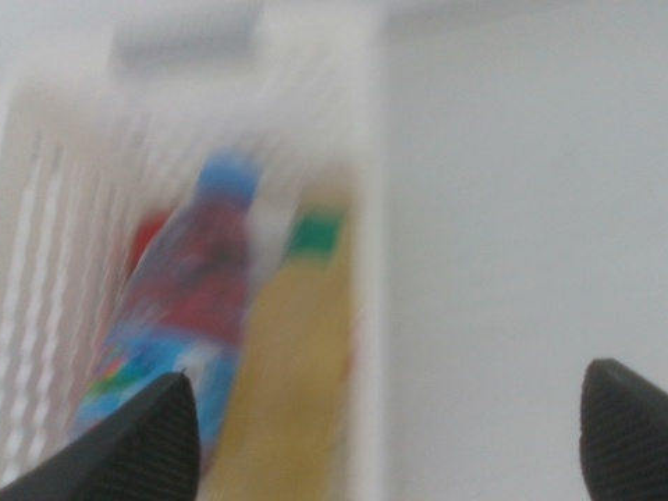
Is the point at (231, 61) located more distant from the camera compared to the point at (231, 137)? No
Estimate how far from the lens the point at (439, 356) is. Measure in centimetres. 37.9 centimetres
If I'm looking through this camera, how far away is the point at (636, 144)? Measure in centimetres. 39.7 centimetres
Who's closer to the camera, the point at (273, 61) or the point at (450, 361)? The point at (273, 61)
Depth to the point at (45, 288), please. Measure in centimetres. 32.8 centimetres
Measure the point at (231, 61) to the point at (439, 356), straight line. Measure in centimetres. 20.5 centimetres
